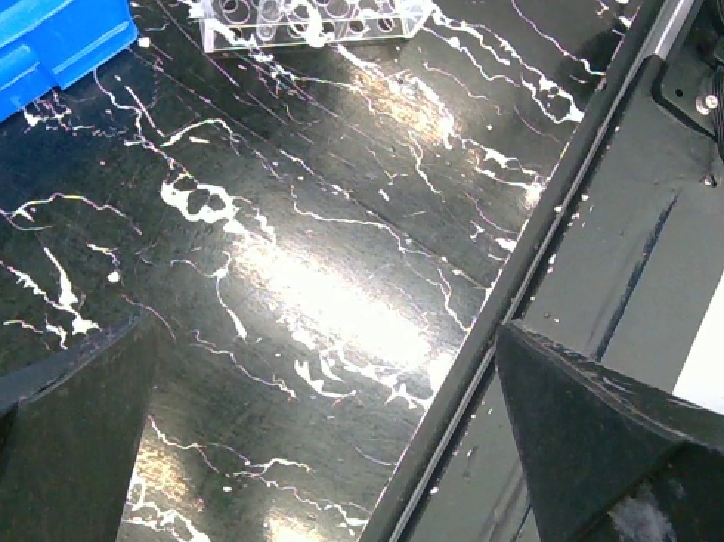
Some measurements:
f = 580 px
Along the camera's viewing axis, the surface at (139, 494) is 30.6 centimetres out.
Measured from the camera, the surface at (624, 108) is 40.3 centimetres away.
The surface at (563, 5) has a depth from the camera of 39.9 centimetres.
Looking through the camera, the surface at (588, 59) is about 40.1 centimetres away.
